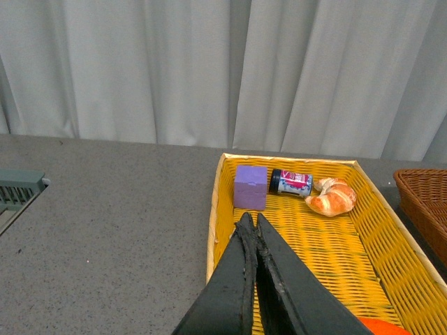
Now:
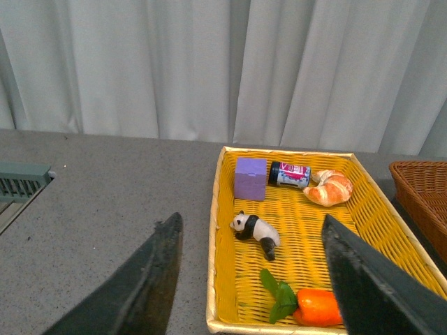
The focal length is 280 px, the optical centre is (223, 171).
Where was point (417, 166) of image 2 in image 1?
[422, 174]
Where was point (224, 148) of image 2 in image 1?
[223, 155]
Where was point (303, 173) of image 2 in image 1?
[305, 181]
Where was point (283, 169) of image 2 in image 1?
[285, 177]
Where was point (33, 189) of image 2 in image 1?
[26, 196]
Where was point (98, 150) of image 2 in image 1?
[94, 155]
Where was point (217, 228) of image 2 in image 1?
[216, 242]
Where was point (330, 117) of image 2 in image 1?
[332, 122]
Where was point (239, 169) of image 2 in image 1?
[239, 177]
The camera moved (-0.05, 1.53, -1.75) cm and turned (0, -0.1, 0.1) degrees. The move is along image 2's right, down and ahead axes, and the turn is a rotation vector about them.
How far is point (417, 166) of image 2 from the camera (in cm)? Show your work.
Same point in image 1: (422, 174)
Lens distortion: small
Without the rotation = (422, 174) rotated by (0, 0.1, -0.1) degrees = (423, 174)
Parallax in y = 174 - 166 = 8 px, too small to triangulate
Depth by eye ≈ 57.2 cm
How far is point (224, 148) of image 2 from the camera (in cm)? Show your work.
Same point in image 1: (223, 155)
Lens distortion: small
Without the rotation = (223, 155) rotated by (0, 0.1, -0.1) degrees = (223, 155)
Parallax in y = 155 - 148 = 7 px, too small to triangulate
Depth by eye ≈ 60.0 cm
